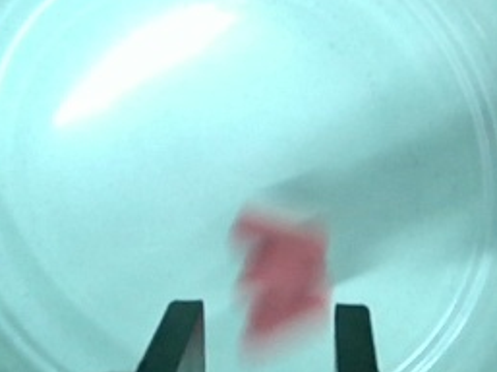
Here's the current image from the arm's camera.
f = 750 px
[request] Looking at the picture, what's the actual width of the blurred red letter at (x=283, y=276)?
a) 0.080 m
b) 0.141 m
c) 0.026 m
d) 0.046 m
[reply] c
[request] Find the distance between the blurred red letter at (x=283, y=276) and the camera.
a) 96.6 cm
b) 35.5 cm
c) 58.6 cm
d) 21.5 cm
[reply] d
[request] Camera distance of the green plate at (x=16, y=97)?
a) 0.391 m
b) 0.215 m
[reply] b
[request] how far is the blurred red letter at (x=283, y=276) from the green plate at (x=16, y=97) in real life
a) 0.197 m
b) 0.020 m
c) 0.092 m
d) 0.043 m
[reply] c
